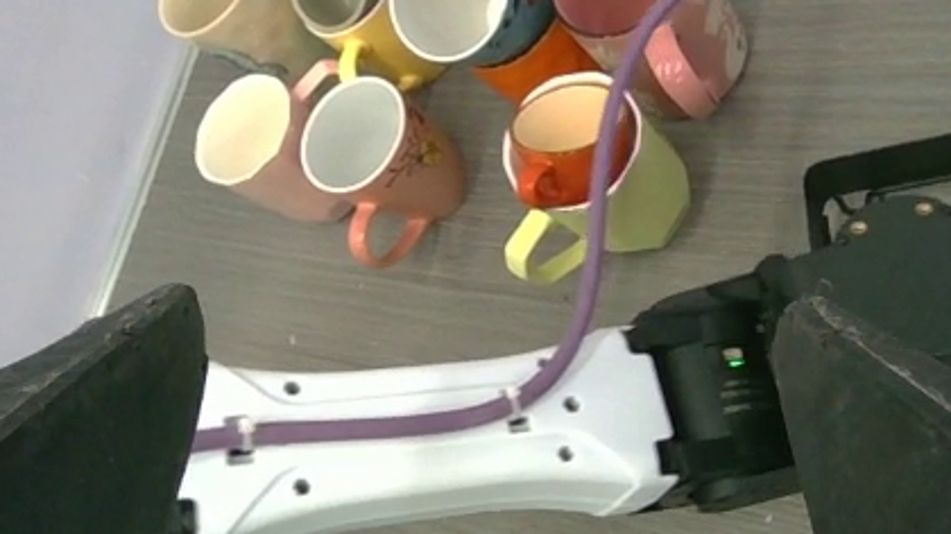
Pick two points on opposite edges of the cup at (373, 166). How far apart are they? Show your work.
Physical size ~ 11.3 cm
Edges: (317, 105), (428, 227)
Size in the image = sqrt((428 - 317)**2 + (227 - 105)**2) = 165 px
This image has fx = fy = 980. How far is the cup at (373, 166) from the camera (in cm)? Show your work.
Distance from the camera = focal length * physical size / size in the image = 980 * 11.3 / 165 = 67.1 cm
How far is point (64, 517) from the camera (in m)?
0.103
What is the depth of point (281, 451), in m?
0.321
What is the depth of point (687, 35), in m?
0.548
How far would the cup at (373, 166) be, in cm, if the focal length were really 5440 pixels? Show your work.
Distance from the camera = focal length * physical size / size in the image = 5440 * 11.3 / 165 = 372.6 cm
